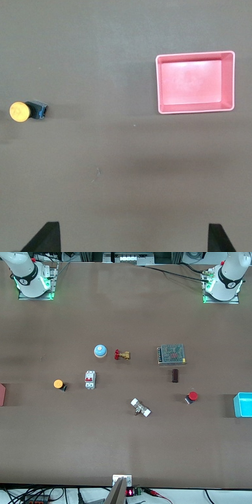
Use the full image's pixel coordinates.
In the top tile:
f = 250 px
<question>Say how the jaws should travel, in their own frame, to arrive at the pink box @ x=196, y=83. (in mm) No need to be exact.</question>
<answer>106 right, 133 up and 389 forward</answer>
